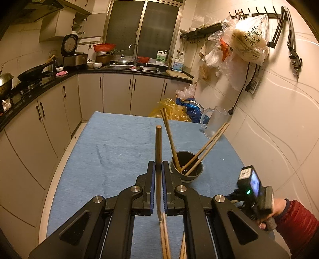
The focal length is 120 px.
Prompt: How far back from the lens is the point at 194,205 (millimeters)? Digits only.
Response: 60

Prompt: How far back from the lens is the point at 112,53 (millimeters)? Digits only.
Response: 1391

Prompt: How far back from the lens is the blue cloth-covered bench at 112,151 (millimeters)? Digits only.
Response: 388

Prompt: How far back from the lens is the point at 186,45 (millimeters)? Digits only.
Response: 1466

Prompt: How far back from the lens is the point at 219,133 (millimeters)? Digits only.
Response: 281

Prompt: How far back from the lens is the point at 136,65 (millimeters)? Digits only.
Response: 1585

